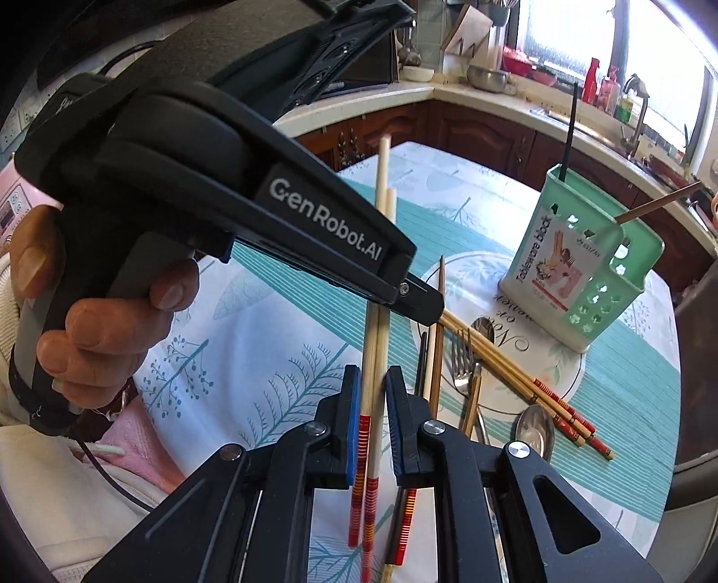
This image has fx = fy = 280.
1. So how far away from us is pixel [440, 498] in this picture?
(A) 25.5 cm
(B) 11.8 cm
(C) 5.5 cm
C
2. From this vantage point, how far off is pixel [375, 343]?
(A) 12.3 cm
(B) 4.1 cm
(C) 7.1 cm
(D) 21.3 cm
A
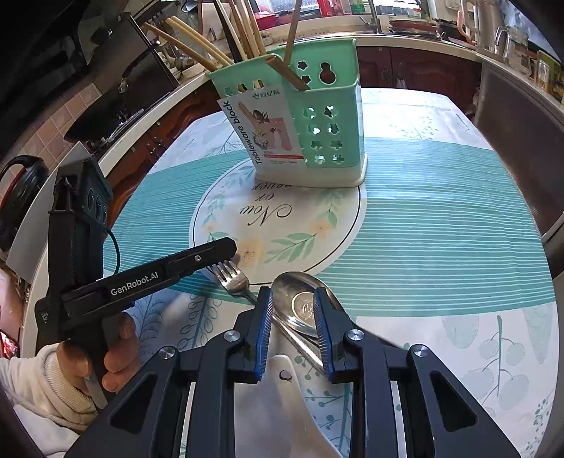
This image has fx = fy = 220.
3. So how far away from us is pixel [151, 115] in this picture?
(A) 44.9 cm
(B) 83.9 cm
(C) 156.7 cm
A
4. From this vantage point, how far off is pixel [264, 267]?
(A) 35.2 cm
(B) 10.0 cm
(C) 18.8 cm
C
